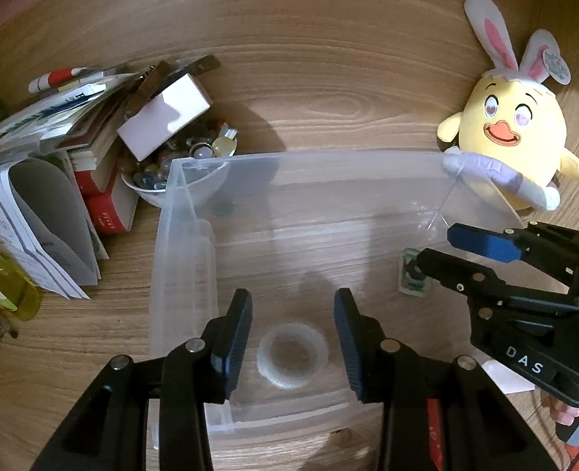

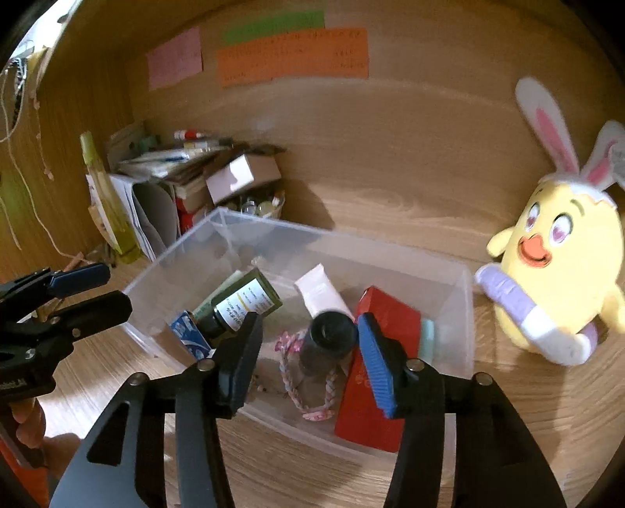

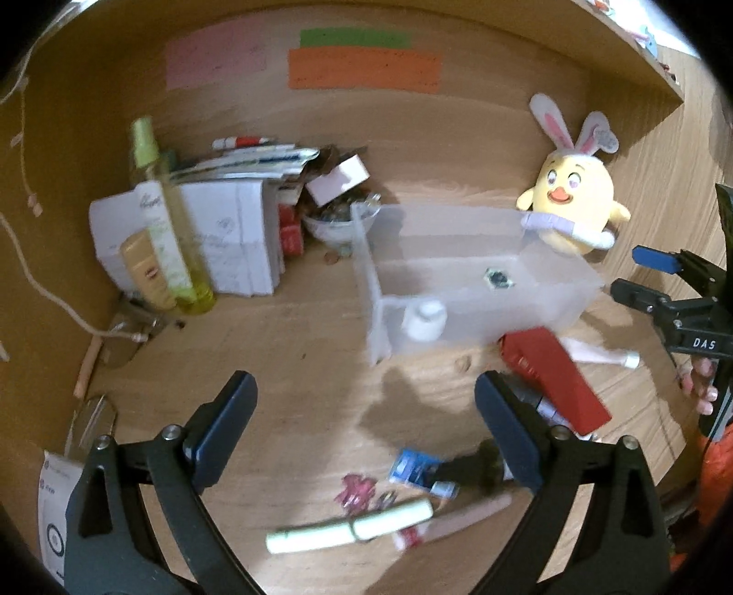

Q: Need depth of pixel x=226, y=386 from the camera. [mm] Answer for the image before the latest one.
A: 67
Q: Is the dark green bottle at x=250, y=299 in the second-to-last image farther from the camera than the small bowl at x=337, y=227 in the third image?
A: nope
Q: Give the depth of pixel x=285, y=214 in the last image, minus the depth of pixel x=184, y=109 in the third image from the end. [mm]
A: 136
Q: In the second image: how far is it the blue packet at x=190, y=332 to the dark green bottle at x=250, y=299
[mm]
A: 65
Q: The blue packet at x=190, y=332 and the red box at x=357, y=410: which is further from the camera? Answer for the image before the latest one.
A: blue packet
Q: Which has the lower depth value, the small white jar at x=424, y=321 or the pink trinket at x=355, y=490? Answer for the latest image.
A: pink trinket
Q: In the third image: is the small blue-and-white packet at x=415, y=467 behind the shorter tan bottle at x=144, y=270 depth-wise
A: nope
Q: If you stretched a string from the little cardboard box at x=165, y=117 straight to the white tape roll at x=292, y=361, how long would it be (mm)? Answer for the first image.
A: 194
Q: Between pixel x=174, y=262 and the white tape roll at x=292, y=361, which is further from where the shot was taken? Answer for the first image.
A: white tape roll at x=292, y=361
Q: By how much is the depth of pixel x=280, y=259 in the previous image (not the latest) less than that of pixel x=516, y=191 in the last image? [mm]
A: 186
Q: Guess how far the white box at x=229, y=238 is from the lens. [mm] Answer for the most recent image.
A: 254
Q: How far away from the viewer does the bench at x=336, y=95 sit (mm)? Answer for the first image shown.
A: 257
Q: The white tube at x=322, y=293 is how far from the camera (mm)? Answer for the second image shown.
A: 209
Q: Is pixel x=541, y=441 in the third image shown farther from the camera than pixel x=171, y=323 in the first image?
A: nope
